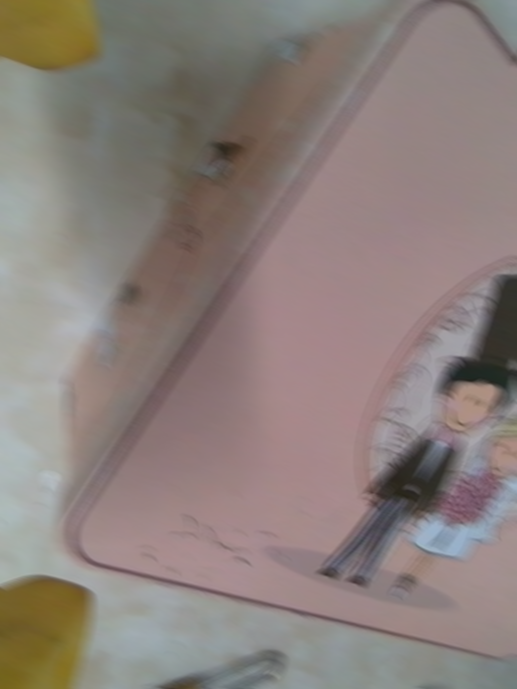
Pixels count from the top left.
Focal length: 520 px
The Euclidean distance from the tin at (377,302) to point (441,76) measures 59 mm.
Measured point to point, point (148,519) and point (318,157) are 107 mm apart.
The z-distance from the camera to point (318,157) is 120 mm.
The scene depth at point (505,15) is 210 mm.
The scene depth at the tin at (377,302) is 143 mm.
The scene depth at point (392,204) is 132 mm.
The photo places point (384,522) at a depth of 182 mm.
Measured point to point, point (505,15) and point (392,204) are 147 mm apart.
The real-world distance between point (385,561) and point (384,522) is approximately 20 mm.
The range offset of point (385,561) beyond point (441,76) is 70 mm.
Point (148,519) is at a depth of 147 mm.
